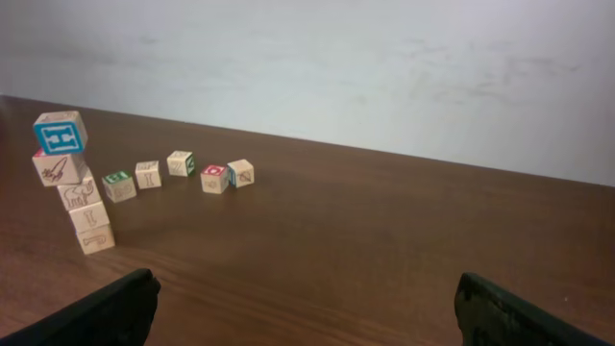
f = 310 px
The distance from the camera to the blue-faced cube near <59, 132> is 277 millimeters.
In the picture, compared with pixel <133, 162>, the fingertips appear lower.
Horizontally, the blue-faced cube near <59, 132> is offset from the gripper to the left.
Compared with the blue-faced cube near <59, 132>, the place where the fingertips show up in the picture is lower.
